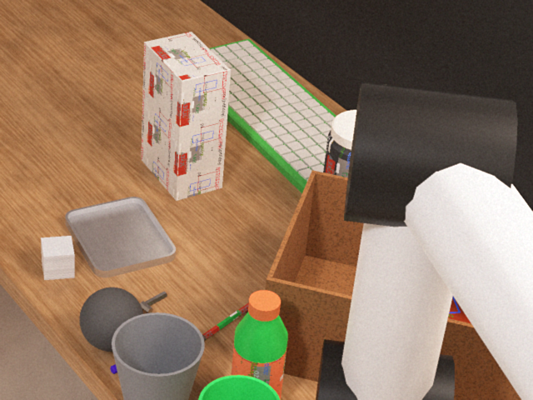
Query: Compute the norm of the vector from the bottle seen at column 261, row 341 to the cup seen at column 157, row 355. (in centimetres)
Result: 14
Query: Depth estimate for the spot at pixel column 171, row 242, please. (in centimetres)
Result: 152
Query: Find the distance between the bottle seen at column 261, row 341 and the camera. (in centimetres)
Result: 126
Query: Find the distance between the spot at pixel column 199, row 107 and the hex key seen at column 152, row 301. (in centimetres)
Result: 24
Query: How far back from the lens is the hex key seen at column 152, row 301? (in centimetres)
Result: 144
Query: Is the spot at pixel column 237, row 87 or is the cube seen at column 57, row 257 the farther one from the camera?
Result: spot at pixel column 237, row 87
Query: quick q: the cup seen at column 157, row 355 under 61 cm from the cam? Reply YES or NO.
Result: NO
